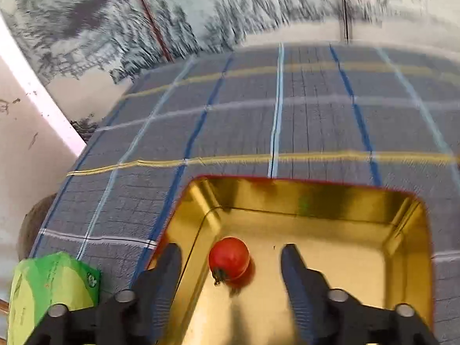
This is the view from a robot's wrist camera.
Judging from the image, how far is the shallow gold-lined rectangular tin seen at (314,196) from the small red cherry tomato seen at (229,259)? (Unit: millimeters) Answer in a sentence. The shallow gold-lined rectangular tin seen at (314,196) and the small red cherry tomato seen at (229,259) sit about 75 mm from each other.
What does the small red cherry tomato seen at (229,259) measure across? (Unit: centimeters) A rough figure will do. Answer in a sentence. Edge to edge, the small red cherry tomato seen at (229,259) spans 3 cm.
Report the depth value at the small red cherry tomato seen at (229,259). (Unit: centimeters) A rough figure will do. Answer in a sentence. The distance from the camera to the small red cherry tomato seen at (229,259) is 16 cm.
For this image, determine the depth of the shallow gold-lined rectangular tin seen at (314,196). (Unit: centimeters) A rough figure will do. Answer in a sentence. The range from the camera to the shallow gold-lined rectangular tin seen at (314,196) is 17 cm.
